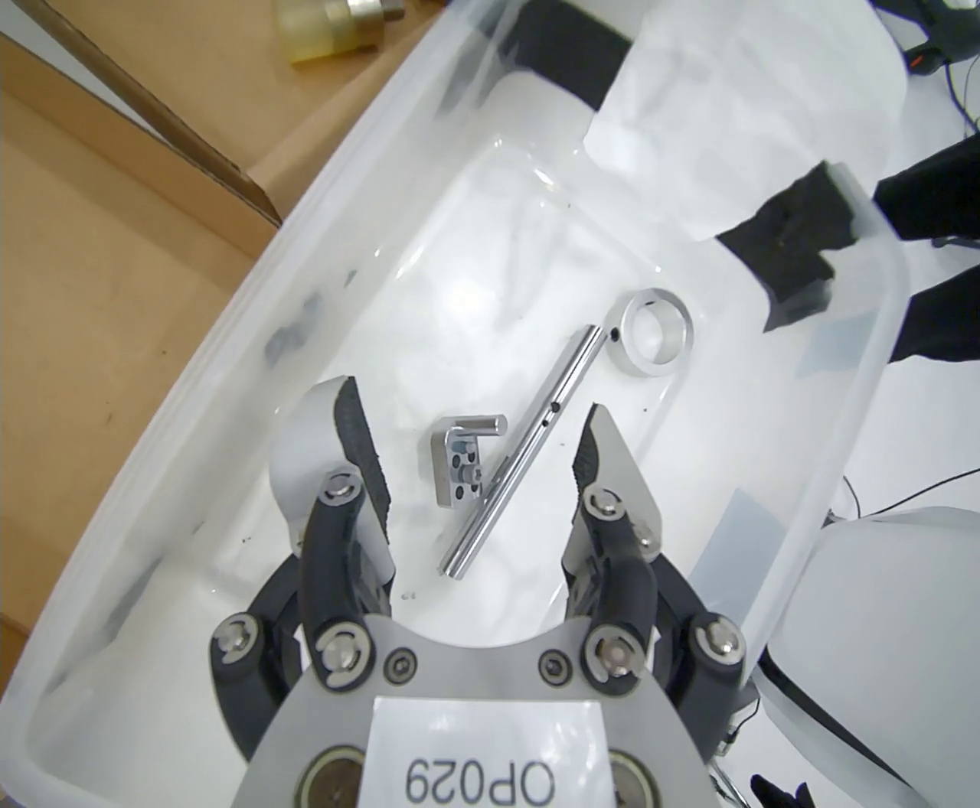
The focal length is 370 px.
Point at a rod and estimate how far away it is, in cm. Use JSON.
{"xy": [586, 343], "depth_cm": 20.5}
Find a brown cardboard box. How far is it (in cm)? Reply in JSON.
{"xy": [209, 76], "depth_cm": 15.1}
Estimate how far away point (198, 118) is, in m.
0.151
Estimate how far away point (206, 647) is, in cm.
15.9
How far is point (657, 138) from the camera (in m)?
0.213
